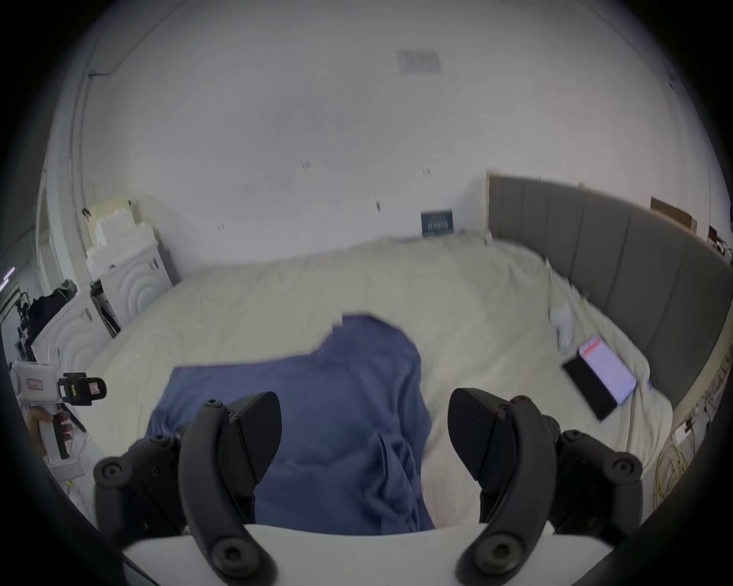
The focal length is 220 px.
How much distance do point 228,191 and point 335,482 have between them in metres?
1.417

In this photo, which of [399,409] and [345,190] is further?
[345,190]

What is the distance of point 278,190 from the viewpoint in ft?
3.405

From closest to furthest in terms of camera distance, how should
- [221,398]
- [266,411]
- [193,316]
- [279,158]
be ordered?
[266,411] < [221,398] < [193,316] < [279,158]

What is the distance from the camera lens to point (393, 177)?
1003 mm

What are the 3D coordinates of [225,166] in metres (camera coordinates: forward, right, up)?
(0.949, -0.825, 0.746)

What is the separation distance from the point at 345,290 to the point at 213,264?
117.6cm

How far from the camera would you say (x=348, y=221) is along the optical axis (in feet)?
3.702

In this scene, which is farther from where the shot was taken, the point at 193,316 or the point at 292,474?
the point at 193,316

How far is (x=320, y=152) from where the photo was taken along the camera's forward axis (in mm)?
941

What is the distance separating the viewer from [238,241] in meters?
1.185

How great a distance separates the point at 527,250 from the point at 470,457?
819 millimetres

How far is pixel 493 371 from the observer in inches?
13.60

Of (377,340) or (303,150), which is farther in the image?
(303,150)

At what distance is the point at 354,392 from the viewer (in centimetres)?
35.7

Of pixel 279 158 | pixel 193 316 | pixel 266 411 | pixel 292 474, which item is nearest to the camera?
pixel 266 411

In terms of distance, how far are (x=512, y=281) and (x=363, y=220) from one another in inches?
31.91

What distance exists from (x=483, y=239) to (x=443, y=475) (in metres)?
0.908

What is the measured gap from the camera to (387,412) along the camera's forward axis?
311 millimetres

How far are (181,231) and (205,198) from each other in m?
0.359

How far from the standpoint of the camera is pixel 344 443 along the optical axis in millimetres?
280

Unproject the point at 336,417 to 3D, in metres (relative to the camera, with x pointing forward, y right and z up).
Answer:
(0.322, -0.050, -0.207)

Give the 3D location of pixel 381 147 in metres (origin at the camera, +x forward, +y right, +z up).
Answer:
(0.926, 0.071, 0.731)
